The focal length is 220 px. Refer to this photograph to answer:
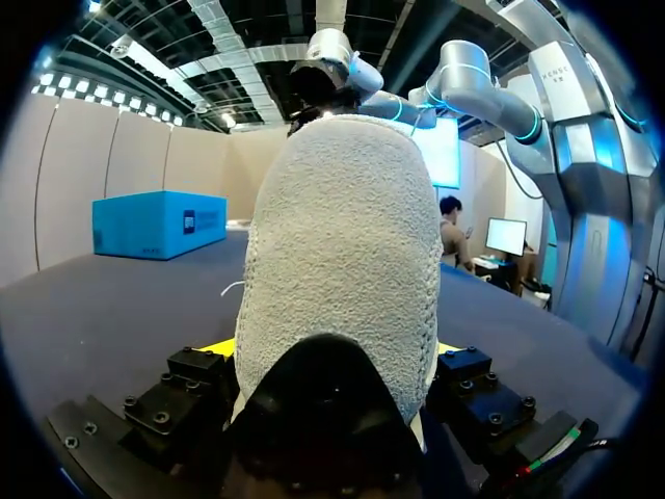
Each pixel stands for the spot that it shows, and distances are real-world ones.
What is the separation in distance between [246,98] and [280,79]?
1077 millimetres

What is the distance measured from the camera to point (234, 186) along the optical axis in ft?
7.988

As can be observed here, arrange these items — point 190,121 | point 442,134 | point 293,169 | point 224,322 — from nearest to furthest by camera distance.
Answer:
1. point 293,169
2. point 224,322
3. point 442,134
4. point 190,121

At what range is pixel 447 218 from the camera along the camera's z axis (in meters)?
1.798

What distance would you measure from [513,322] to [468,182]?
7.909 ft

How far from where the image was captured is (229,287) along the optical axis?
26.1 centimetres

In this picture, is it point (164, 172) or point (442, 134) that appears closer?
point (442, 134)

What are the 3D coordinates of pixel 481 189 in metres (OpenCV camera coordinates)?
(1.788, -0.770, 2.076)

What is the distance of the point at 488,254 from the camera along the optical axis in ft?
7.248

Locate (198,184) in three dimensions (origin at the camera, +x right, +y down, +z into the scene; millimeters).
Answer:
(-1586, -846, 2213)

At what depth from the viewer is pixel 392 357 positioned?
0.179 feet

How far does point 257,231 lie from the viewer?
65 mm

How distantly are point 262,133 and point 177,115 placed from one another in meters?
4.211

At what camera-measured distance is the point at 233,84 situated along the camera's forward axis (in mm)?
3547

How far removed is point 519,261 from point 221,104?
22.071 feet

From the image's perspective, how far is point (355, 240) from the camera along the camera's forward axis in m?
0.058

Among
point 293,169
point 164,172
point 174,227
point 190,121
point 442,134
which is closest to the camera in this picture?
point 293,169

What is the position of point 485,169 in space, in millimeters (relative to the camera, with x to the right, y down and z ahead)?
(1905, -1041, 2059)

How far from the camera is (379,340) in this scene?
0.055 m

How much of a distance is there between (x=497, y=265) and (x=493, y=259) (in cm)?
29.4

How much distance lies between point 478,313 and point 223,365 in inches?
10.69

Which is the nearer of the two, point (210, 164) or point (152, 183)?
point (152, 183)

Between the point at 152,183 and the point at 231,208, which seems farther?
the point at 231,208
